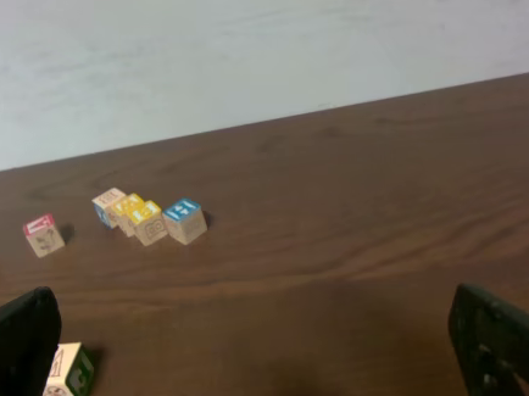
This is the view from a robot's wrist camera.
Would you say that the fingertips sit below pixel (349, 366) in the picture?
no
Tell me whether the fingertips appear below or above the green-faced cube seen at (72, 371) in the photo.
above
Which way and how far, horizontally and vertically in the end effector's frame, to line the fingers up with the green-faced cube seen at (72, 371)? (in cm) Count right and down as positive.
[-11.6, 15.6]
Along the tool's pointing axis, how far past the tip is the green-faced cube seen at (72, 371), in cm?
11.1
